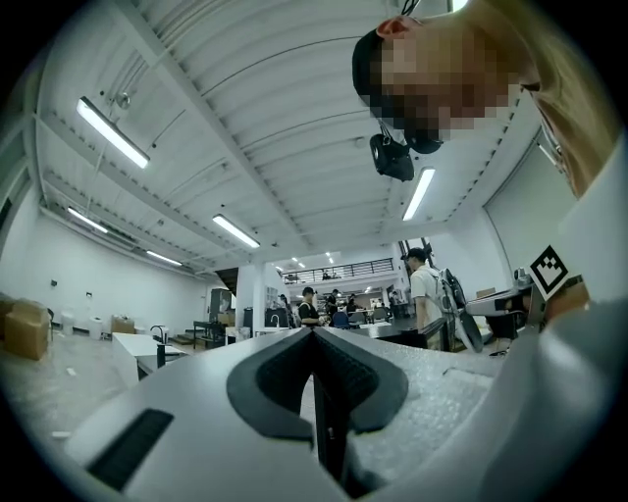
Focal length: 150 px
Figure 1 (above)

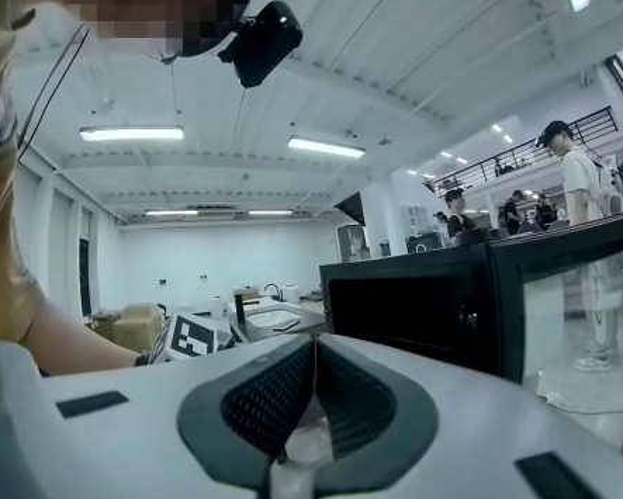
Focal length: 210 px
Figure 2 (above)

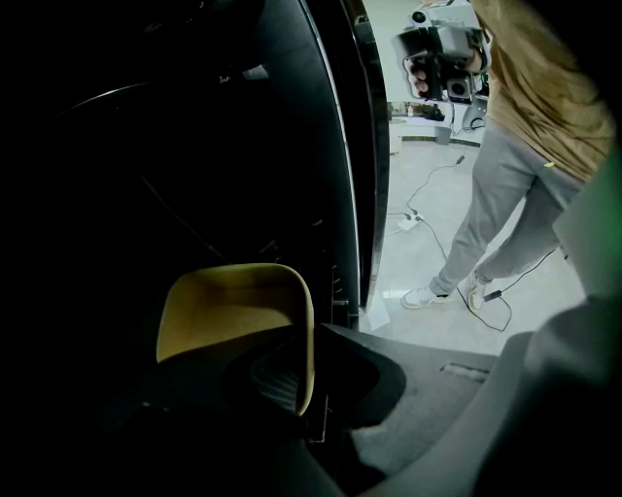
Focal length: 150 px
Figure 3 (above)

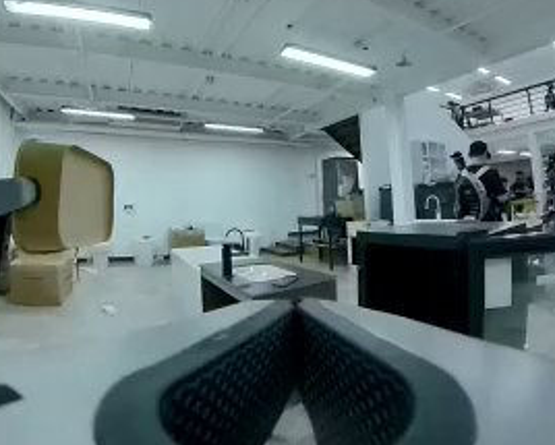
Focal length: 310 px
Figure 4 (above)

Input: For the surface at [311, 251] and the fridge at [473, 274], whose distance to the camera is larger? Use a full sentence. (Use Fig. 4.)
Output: For the surface at [311, 251] versus the fridge at [473, 274], the deeper object is the surface at [311, 251].
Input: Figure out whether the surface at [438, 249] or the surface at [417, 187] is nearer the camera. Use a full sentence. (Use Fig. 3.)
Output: Weighing the surface at [417, 187] against the surface at [438, 249] for camera distance, the nearer is the surface at [438, 249].
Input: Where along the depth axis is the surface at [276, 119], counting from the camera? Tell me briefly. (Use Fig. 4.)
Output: The scene depth at the surface at [276, 119] is 5.54 m.
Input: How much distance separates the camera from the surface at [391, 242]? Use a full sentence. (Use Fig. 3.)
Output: From the lens, the surface at [391, 242] is about 0.86 m away.
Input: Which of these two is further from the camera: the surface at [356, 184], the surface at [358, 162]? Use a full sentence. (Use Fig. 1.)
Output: Of the surface at [356, 184] and the surface at [358, 162], the more distant from the viewpoint is the surface at [356, 184].
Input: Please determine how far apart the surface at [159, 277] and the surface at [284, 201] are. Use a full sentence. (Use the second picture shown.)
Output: The estimated distance from the surface at [284, 201] to the surface at [159, 277] is 3.94 m.
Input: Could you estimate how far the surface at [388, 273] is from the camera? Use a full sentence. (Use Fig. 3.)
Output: In camera coordinates, the surface at [388, 273] has a depth of 0.76 m.
